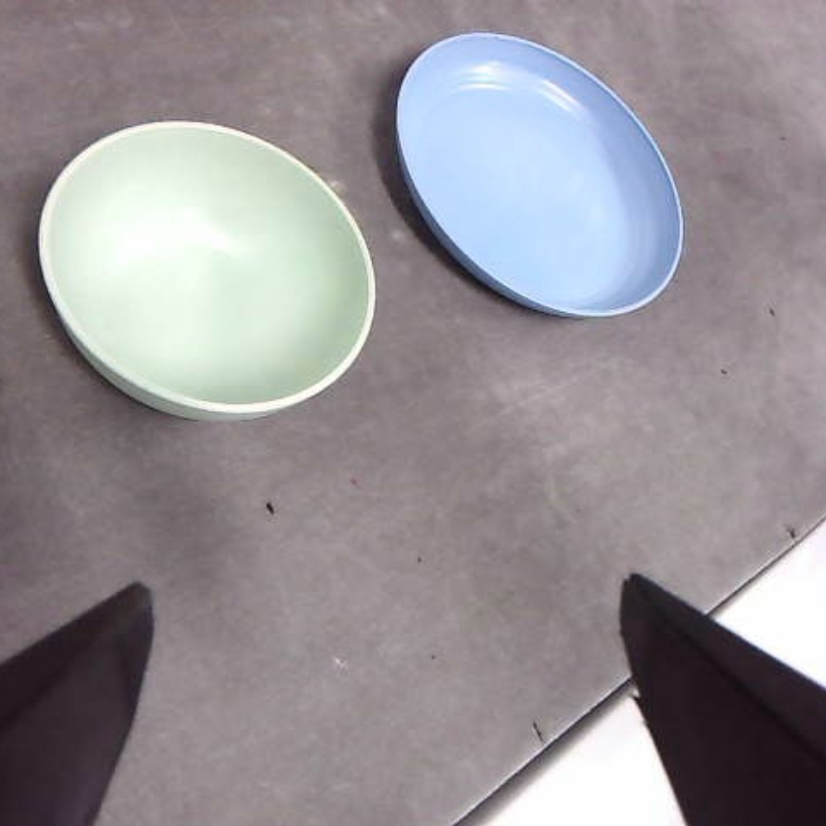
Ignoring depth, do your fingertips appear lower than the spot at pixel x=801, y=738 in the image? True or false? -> False
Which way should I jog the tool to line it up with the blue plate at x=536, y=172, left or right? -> Right
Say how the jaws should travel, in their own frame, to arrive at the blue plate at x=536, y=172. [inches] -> 3.6 in to the right, then 1.6 in up, then 16.4 in forward
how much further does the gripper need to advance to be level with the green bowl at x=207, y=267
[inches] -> Approx. 10.4 in
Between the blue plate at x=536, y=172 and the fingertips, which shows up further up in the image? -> The blue plate at x=536, y=172
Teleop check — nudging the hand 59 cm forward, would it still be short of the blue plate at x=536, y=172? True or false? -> False
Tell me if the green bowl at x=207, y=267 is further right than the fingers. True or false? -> False
